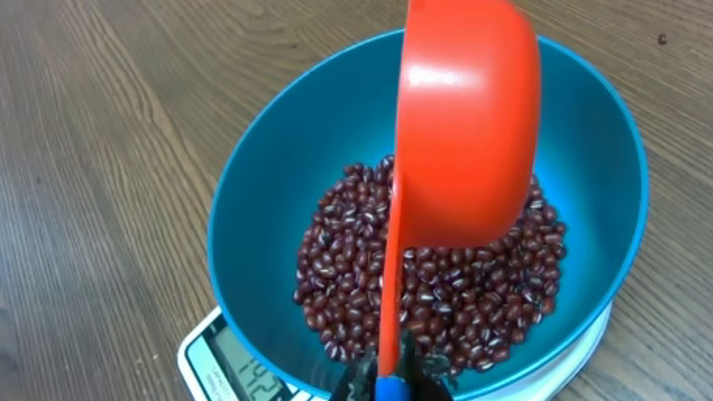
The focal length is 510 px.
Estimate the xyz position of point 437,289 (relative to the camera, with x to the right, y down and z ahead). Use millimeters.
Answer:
(35, 38, 213)

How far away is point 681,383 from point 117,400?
0.296 metres

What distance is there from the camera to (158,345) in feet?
1.029

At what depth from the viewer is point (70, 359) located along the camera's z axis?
12.98 inches

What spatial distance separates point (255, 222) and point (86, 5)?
0.484 metres

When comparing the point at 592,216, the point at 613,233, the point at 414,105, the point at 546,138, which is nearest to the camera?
the point at 414,105

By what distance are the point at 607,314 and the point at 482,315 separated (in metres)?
0.066

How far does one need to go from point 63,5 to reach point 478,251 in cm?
59.1

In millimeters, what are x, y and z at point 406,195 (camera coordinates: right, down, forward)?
(10, -1, 96)

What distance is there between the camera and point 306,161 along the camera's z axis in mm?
259

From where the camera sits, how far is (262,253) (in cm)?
23.0

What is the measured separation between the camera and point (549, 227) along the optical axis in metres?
0.223

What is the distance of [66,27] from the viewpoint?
570 millimetres

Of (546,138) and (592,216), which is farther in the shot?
(546,138)

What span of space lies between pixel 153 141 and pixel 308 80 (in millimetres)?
225

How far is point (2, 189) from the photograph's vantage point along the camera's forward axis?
1.466 ft

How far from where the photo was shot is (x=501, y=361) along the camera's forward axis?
197 mm

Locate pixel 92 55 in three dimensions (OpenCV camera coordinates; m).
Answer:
(-0.255, -0.142, 0.521)

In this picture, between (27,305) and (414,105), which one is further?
(27,305)

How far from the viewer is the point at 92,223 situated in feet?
1.277

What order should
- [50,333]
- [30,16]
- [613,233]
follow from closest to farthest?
[613,233]
[50,333]
[30,16]

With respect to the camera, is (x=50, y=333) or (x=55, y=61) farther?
(x=55, y=61)

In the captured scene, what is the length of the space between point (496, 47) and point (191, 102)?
0.379 meters
